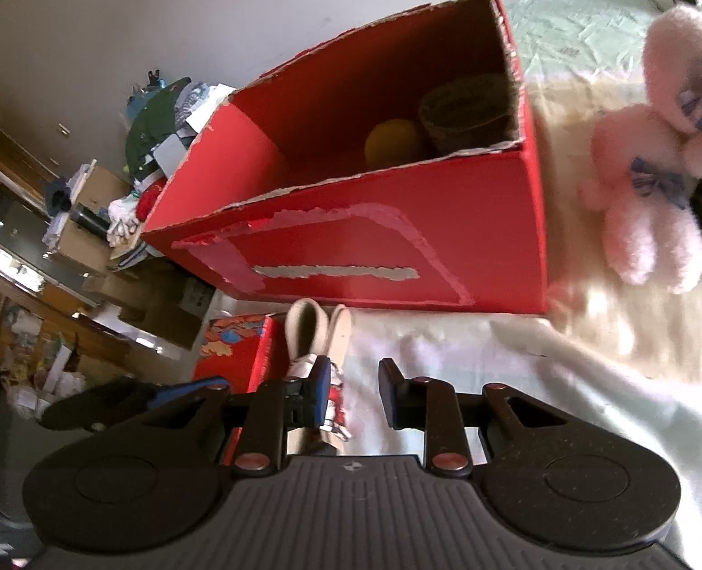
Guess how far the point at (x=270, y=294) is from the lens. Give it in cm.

around 28.7 cm

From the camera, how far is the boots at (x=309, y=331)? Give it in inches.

around 8.9 in

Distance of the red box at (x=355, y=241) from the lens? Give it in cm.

around 16.2 cm

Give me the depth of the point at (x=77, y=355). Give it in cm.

around 163.5 cm

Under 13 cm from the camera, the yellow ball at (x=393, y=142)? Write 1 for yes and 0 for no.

0

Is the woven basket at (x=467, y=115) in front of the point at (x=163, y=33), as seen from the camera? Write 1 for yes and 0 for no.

1

